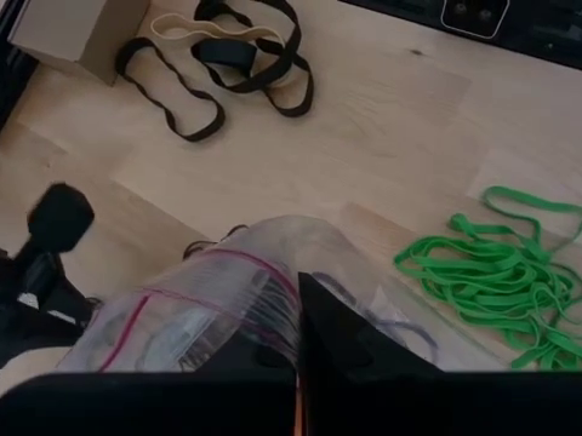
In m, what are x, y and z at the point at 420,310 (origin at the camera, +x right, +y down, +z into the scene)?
(0.093, 0.068, 0.292)

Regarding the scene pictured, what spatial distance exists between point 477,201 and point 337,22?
19.6 cm

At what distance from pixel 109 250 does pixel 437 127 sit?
12.30 inches

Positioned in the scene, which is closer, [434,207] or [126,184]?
[434,207]

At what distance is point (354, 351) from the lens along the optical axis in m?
0.065

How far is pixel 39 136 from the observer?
0.420m

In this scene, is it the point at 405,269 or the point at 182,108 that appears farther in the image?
the point at 182,108

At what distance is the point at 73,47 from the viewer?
0.361 metres

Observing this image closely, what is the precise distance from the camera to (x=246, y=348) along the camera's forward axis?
64 millimetres

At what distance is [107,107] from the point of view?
402 mm

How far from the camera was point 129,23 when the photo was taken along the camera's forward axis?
1.279 feet

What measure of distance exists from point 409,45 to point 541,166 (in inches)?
5.51

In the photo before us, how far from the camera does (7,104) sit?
429 mm

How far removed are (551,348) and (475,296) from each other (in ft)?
0.180

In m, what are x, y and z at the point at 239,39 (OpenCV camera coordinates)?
(-0.046, -0.157, 0.343)

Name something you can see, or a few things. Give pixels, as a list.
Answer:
- clear bag (199, 308)

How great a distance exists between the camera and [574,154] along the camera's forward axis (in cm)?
28.9
